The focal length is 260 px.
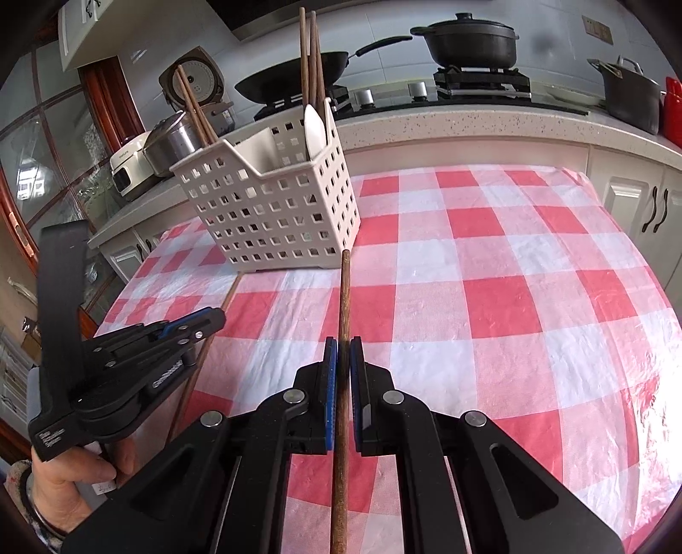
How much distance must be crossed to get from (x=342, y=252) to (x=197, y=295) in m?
0.192

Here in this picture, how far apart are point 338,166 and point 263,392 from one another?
0.653 feet

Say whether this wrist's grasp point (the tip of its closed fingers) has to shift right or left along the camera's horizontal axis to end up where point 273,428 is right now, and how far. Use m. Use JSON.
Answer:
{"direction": "left", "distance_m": 0.020}

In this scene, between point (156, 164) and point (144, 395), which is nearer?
point (144, 395)

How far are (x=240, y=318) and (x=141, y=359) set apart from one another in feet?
0.435

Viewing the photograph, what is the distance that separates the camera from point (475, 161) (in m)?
0.346

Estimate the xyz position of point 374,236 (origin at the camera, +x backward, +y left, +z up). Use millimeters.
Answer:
(-276, -34, 48)

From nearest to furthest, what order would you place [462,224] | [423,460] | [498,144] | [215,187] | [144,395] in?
[423,460] → [144,395] → [215,187] → [462,224] → [498,144]

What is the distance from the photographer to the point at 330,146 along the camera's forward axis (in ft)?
0.666

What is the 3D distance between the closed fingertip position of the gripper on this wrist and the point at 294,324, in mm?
95

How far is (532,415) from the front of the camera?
0.362 ft

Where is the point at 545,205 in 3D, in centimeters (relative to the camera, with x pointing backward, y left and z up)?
(-23.9, -24.7, 9.3)

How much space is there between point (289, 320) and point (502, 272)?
0.186m

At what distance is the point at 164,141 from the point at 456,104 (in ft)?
2.533

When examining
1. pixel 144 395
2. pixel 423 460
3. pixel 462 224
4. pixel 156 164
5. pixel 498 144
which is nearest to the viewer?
pixel 423 460

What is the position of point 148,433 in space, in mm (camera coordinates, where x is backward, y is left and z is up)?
(-161, 176, -138)

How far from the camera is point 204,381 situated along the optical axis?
193 millimetres

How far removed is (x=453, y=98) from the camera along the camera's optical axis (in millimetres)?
415

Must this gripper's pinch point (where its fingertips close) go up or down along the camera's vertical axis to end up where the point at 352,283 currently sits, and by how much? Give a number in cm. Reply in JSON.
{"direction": "up", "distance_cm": 3.5}

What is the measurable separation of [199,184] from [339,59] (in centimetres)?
51.3

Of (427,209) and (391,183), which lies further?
(391,183)

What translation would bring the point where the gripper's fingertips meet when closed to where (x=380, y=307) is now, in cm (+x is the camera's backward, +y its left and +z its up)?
(-7.5, -2.9, 1.6)

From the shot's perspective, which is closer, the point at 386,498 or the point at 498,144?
the point at 386,498

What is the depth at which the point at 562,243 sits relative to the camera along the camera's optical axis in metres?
0.192

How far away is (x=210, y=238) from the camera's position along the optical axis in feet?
1.333

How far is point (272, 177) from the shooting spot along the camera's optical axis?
0.625 feet

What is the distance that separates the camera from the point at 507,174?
12.17 inches
